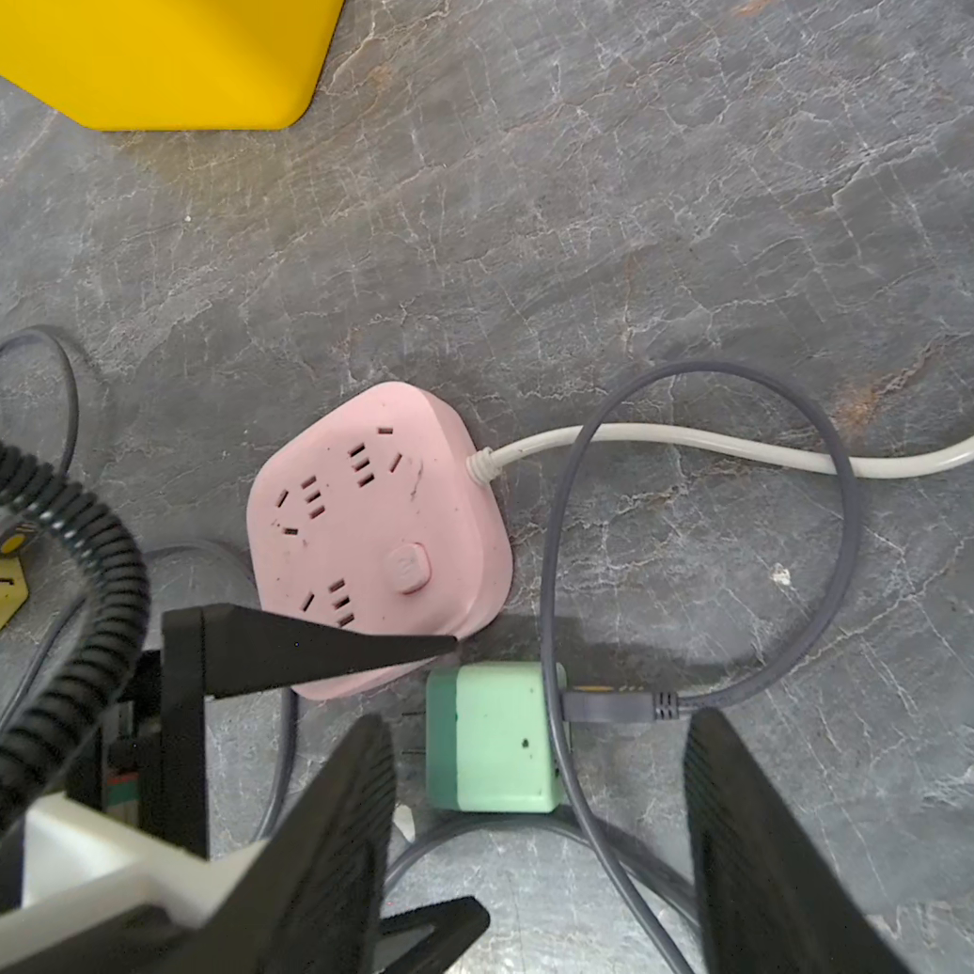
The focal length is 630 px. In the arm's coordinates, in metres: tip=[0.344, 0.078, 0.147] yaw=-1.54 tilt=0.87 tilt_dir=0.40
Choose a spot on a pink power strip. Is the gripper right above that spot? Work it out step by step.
Pink power strip: at (378, 533)
Spot straight below the gripper: (687, 684)
Error right in the picture ≈ -0.105 m
Error up in the picture ≈ 0.047 m
Picture right, in the arm's axes = (cos(yaw), sin(yaw)) = (cos(-1.54), sin(-1.54)) = (0.031, -1.000)
Picture up, in the arm's axes = (-sin(yaw), cos(yaw)) = (1.000, 0.031)
Move = error right × picture right + error up × picture up = -0.105 × (0.031, -1.000) + 0.047 × (1.000, 0.031) = (0.044, 0.106) m
Goal = tip + move = (0.344, 0.078) + (0.044, 0.106) = (0.388, 0.184) m
Distance to move = √(0.044² + 0.106²) = 0.115 m
Lined up (within 0.02 m)? 0.115 ≥ 0.02, so no
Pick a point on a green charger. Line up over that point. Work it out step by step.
Green charger: at (491, 772)
Spot straight below the gripper: (687, 684)
Error right in the picture ≈ -0.061 m
Error up in the picture ≈ -0.025 m
Picture right, in the arm's axes = (cos(yaw), sin(yaw)) = (cos(-1.54), sin(-1.54)) = (0.031, -1.000)
Picture up, in the arm's axes = (-sin(yaw), cos(yaw)) = (1.000, 0.031)
Move = error right × picture right + error up × picture up = -0.061 × (0.031, -1.000) + (-0.025) × (1.000, 0.031) = (-0.027, 0.060) m
Goal = tip + move = (0.344, 0.078) + (-0.027, 0.060) = (0.317, 0.138) m
Distance to move = √((-0.027)² + 0.060²) = 0.066 m
Already lined up (within 0.02 m)? 0.066 ≥ 0.02, so no
